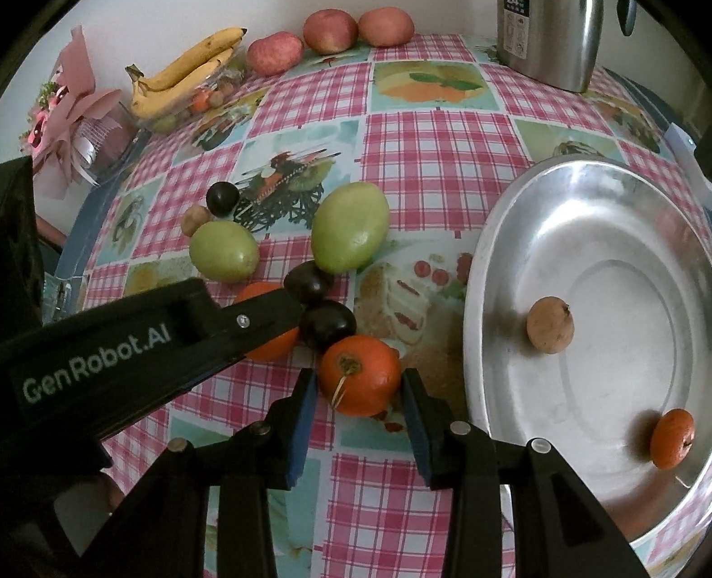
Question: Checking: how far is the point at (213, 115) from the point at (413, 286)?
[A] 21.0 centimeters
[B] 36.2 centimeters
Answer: B

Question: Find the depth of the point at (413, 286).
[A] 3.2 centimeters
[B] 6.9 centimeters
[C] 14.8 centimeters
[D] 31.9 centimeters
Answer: C

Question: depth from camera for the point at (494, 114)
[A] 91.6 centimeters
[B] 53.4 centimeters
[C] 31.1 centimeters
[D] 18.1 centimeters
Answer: D

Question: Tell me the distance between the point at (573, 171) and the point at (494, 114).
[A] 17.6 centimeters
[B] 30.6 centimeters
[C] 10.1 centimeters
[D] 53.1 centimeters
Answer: C

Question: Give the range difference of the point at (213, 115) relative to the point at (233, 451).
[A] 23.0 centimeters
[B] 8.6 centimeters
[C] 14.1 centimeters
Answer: A

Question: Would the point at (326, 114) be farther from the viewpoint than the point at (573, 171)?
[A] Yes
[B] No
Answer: A

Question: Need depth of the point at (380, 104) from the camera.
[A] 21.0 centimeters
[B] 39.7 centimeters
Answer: A

